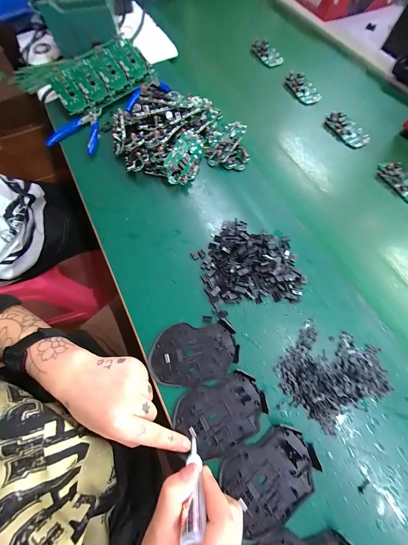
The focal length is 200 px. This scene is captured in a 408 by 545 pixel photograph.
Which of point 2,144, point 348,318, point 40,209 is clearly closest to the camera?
point 348,318

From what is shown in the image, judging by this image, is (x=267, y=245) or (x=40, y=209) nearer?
(x=267, y=245)

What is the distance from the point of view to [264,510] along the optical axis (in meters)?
0.211

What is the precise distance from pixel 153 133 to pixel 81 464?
0.474 meters

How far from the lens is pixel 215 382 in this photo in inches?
10.02

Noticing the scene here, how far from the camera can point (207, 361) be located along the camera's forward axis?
263 mm

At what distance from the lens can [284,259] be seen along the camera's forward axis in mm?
300

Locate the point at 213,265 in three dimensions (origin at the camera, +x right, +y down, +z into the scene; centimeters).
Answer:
(1.4, -1.0, 30.0)

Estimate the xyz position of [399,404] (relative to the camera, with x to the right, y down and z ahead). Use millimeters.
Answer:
(230, 155, 239)

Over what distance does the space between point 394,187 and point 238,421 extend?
1.461 feet

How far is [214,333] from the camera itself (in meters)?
0.271

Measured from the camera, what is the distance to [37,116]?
25.16 inches

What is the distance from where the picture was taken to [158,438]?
21.2 centimetres

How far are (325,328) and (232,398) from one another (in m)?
0.152

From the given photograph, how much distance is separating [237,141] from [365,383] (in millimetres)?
411

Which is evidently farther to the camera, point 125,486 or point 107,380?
point 125,486

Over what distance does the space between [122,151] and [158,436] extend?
43.2 cm

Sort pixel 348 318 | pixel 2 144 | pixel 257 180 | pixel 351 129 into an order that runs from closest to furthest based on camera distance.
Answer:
pixel 348 318, pixel 257 180, pixel 351 129, pixel 2 144

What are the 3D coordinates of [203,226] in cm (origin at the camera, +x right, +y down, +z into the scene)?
(-0.1, -7.5, 32.8)

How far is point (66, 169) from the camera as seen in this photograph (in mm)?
788

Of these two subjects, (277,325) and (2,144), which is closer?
(277,325)

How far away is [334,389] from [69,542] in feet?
0.965

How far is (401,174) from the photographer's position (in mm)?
355
